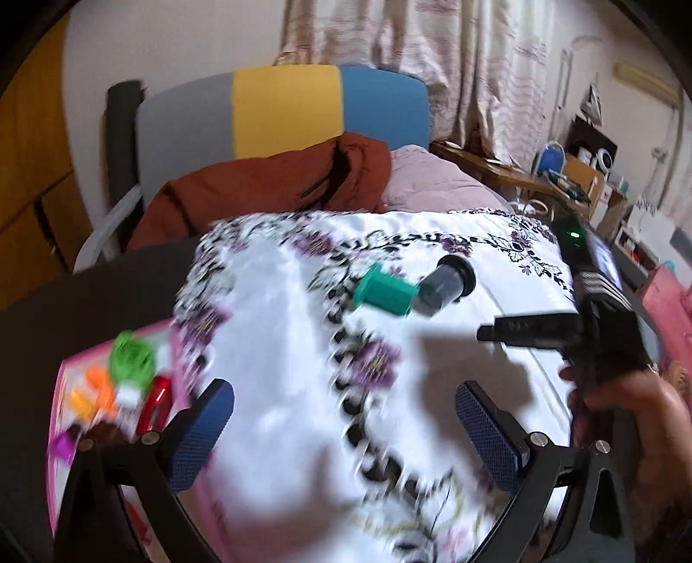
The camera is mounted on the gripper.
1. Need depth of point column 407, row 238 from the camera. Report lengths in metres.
0.421
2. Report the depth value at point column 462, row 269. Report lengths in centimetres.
29.7
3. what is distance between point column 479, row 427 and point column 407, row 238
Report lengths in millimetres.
375
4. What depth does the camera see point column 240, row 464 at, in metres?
0.169
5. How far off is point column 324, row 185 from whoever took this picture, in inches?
27.0
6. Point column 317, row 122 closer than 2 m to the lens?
yes
